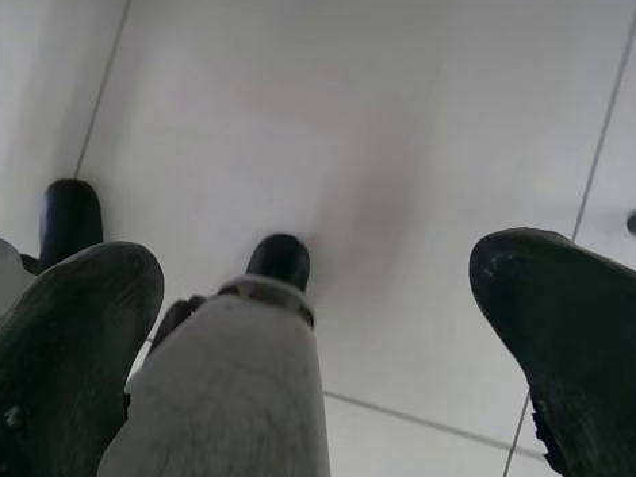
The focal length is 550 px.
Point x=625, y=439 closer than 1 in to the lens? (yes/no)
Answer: No
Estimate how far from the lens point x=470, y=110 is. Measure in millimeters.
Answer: Estimated at 613 mm.
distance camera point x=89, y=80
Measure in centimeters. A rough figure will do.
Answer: Roughly 58 cm.
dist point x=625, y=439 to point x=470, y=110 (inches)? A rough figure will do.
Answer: About 23 in apart.
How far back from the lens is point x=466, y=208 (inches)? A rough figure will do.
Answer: Looks like 24 in.
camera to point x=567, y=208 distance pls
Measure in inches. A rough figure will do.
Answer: Point x=567, y=208 sits about 24 in away.
